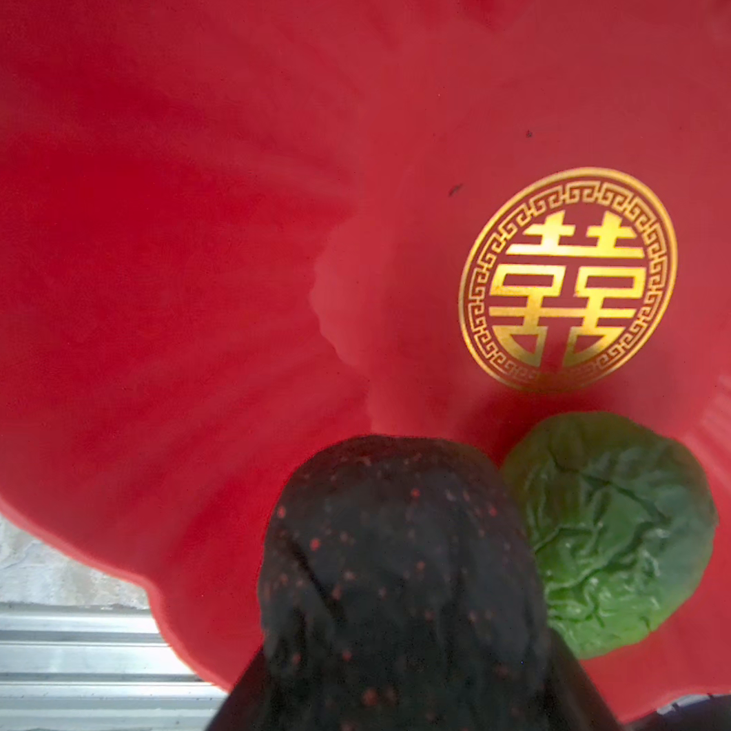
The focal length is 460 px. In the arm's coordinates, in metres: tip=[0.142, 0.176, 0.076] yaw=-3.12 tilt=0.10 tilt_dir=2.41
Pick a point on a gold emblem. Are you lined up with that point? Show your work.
Gold emblem: pixel (568, 272)
Spot straight below the gripper: (407, 447)
Offset right in the image ≈ 0.044 m
Offset up in the image ≈ 0.054 m
Image right, in the arm's axes = (cos(yaw), sin(yaw)) = (cos(-3.12), sin(-3.12)) = (-1.000, -0.022)
Image up, in the arm's axes = (-sin(yaw), cos(yaw)) = (0.022, -1.000)
Move = offset right * image right + offset up * image up = 0.044 * (-1.000, -0.022) + 0.054 * (0.022, -1.000) = (-0.043, -0.055) m
Target = tip + move = (0.142, 0.176) + (-0.043, -0.055) = (0.099, 0.121) m
Distance to move = sqrt((-0.043)^2 + (-0.055)^2) = 0.070 m
Lined up (within 0.02 m)? 0.070 >= 0.02, so no
